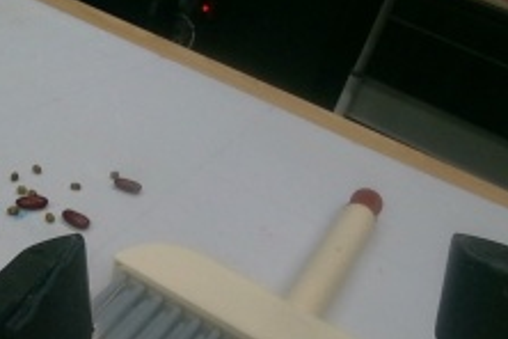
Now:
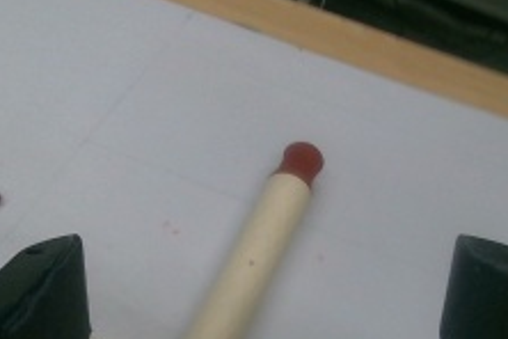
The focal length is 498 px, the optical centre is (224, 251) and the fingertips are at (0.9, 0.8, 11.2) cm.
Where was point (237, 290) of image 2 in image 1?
[329, 264]
